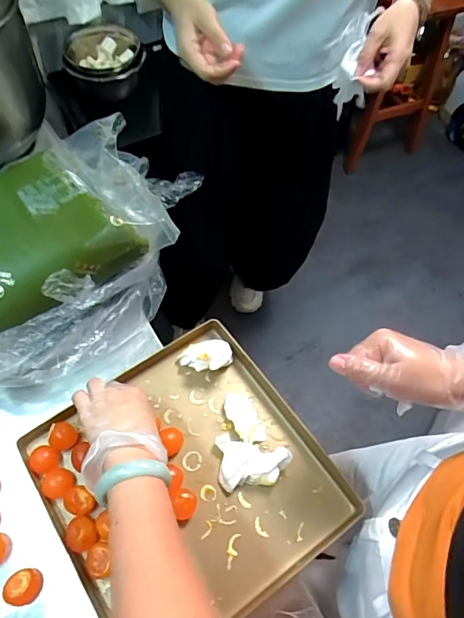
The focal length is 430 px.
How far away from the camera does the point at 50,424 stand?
19.39 inches

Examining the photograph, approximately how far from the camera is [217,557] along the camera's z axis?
0.450 m

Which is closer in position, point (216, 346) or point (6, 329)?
point (6, 329)

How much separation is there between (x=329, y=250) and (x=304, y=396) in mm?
662

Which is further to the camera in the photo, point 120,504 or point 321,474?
point 321,474

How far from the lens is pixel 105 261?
19.71 inches

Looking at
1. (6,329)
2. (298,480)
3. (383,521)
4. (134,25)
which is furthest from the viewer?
(134,25)

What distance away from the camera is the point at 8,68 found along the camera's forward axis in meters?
0.567

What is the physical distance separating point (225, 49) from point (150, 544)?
0.556m

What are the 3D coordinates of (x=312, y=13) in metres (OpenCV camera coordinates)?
(0.116, -0.436, 0.668)

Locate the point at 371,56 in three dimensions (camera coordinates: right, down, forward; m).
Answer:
(0.265, -0.485, 0.876)

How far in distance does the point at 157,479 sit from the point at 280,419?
0.216 meters

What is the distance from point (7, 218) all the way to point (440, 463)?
514 mm

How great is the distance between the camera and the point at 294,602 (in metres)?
0.439

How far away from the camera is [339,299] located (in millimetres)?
1690

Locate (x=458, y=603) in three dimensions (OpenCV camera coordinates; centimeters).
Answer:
(15.7, 20.6, 30.8)

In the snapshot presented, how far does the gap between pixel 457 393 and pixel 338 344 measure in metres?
1.171

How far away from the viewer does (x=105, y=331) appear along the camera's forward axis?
51.9 centimetres

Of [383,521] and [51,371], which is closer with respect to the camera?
[383,521]

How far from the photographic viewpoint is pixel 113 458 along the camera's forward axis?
0.367m

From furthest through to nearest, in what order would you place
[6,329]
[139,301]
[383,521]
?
[139,301] → [6,329] → [383,521]

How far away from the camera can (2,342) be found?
17.80 inches

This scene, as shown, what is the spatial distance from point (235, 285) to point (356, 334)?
1.543ft
